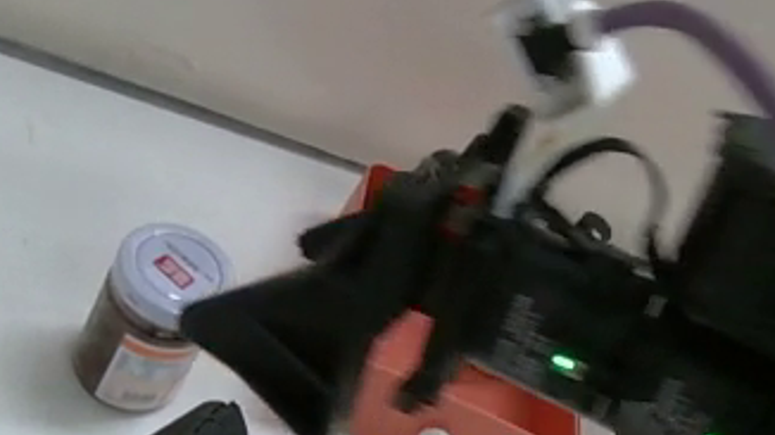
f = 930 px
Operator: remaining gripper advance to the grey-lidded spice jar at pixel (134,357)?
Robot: 202mm
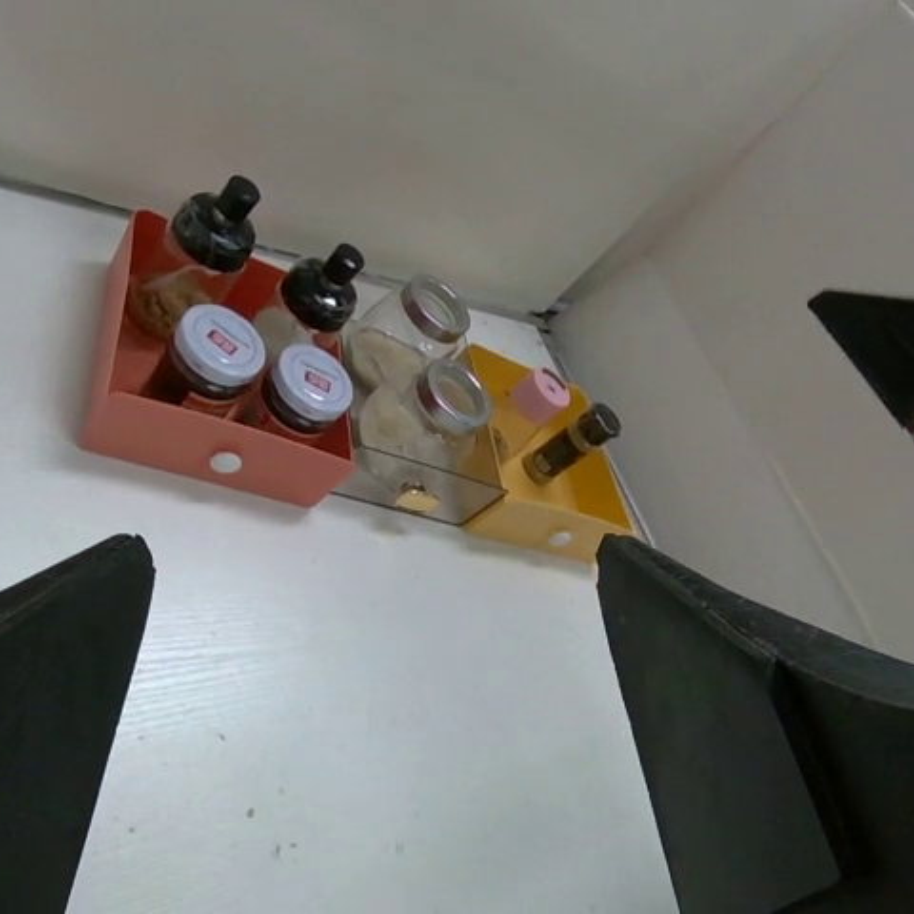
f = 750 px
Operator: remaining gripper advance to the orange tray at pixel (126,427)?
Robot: 245mm
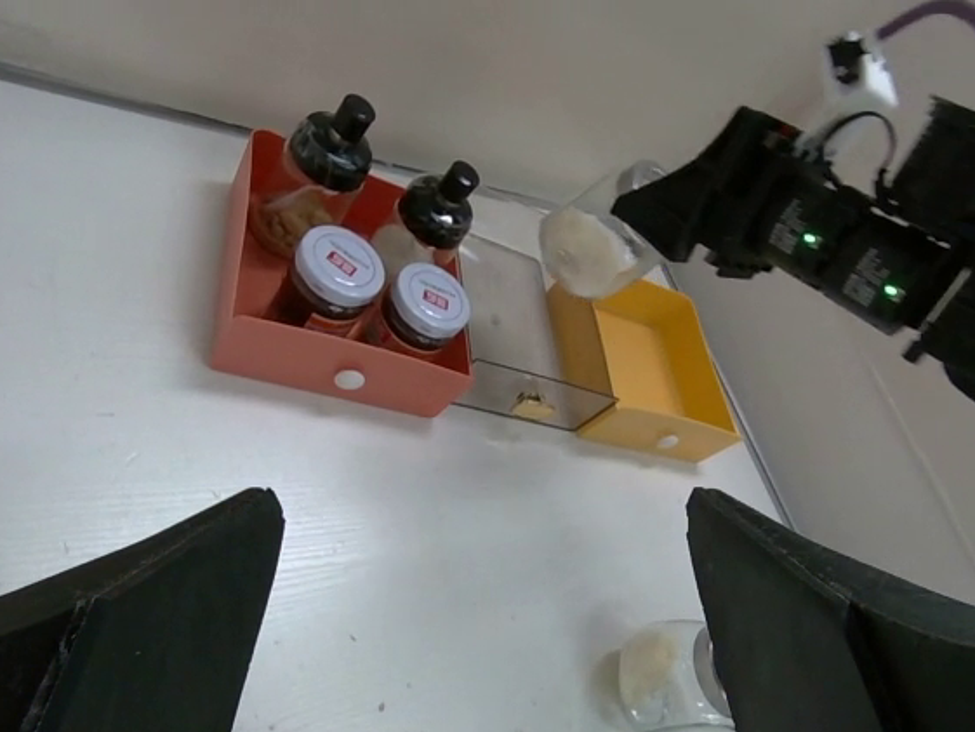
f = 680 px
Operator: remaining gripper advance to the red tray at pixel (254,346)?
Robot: 251mm
